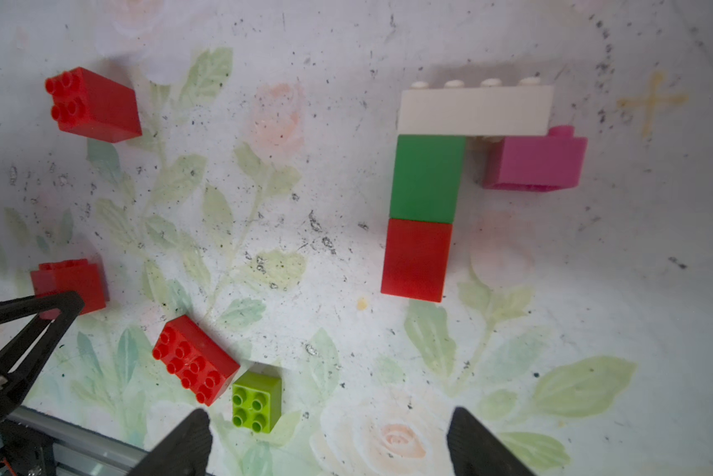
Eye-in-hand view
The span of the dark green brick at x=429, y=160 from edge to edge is 3.1 cm.
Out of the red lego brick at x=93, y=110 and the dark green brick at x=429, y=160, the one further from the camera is the red lego brick.
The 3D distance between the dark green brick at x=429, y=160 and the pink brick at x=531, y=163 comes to 4.4 cm.
